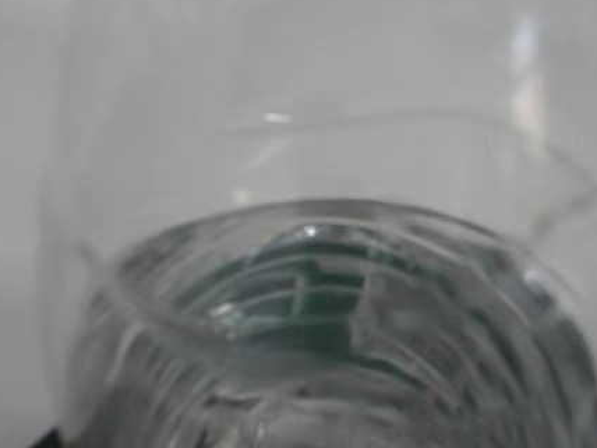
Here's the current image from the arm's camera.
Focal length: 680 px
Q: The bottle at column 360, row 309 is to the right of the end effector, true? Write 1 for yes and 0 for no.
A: 1
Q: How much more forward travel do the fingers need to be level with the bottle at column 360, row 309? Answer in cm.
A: 5.8 centimetres
